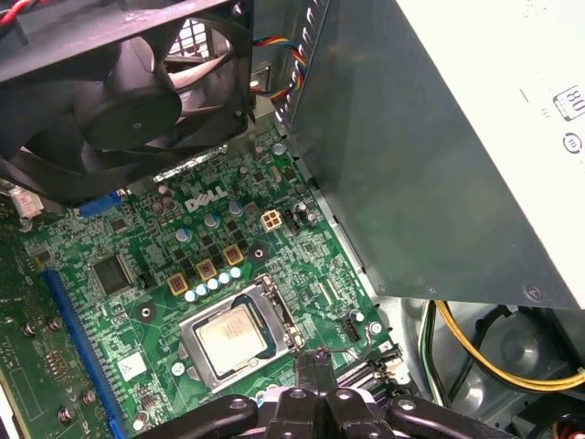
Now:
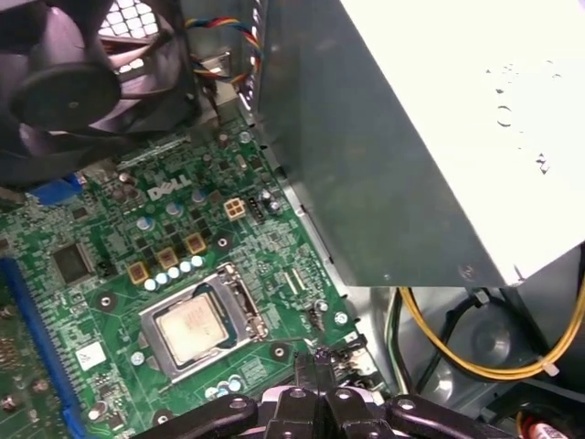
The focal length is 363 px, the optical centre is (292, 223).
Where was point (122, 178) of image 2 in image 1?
[161, 190]
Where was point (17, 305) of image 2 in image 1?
[62, 316]
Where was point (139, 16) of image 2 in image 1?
[193, 35]
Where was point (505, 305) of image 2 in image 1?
[534, 315]
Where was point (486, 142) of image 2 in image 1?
[557, 168]
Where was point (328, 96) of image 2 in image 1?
[385, 117]
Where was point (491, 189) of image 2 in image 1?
[563, 215]
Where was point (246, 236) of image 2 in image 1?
[281, 247]
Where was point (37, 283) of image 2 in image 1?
[79, 295]
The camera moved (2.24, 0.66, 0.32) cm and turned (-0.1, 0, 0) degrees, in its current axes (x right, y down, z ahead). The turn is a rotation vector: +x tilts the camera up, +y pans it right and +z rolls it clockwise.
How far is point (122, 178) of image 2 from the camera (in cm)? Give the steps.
Same point in image 1: (161, 190)
Lens distortion: small
Corrected for the turn = (161, 190) rotated by (0.1, 0, 0) degrees = (161, 189)
Disparity in x = 161 − 122 = 39 px
Pixels from centre = 161 − 292 = -131 px
Depth = (focal length × move right − pixels from centre × move ahead) / disparity = (363 × 2.24 − (-131) × 0.32) / 39 = (813.12 − (-41.92)) / 39 = 855.04 / 39 = 21.9 cm
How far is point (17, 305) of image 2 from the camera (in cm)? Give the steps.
Same point in image 1: (62, 316)
Lens distortion: small
Corrected for the turn = (62, 316) rotated by (0.1, 0, 0) degrees = (62, 315)
Disparity in x = 62 − 17 = 45 px
Pixels from centre = 62 − 292 = -230 px
Depth = (focal length × move right − pixels from centre × move ahead) / disparity = (363 × 2.24 − (-230) × 0.32) / 45 = (813.12 − (-73.6)) / 45 = 886.72 / 45 = 19.7 cm
